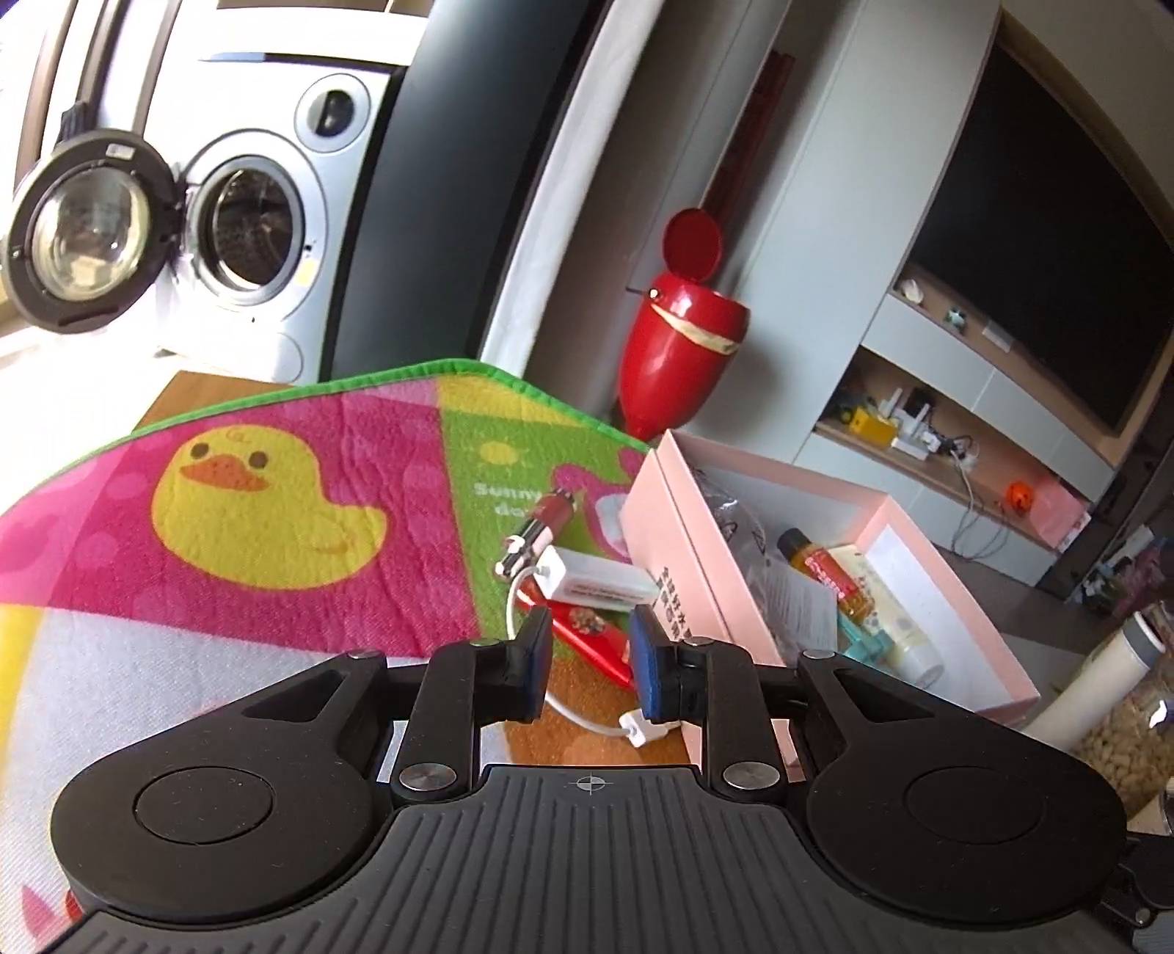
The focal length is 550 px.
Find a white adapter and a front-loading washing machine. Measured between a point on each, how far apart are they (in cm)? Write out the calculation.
White adapter: pixel (572, 577), depth ≈ 23.9 cm
Front-loading washing machine: pixel (312, 190), depth ≈ 96.3 cm
Difference across the image ≈ 90.5 cm
Depth difference = 96.3 − 23.9 = 72.4 cm
Distance = √(difference across the image² + depth difference²) = √(90.5² + 72.4²) = 115.9 cm
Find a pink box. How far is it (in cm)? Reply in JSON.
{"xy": [670, 531], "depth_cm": 27.0}
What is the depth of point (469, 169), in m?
0.966
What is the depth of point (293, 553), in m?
0.219
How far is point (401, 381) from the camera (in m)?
0.361
